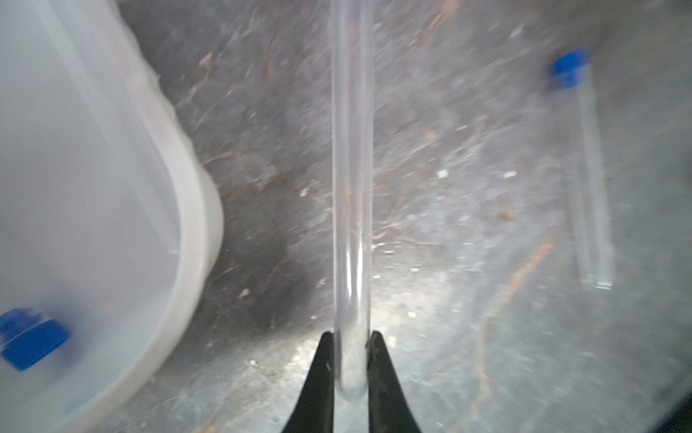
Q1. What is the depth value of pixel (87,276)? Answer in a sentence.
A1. Pixel (87,276) sits 108 millimeters from the camera.

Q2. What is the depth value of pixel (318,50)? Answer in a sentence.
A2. Pixel (318,50) sits 134 millimeters from the camera.

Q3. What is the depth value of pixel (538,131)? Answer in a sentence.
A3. Pixel (538,131) sits 171 millimeters from the camera.

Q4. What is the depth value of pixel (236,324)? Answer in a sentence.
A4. Pixel (236,324) sits 123 millimeters from the camera.

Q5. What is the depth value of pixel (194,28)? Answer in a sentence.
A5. Pixel (194,28) sits 120 millimeters from the camera.

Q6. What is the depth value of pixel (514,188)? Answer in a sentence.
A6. Pixel (514,188) sits 165 millimeters from the camera.

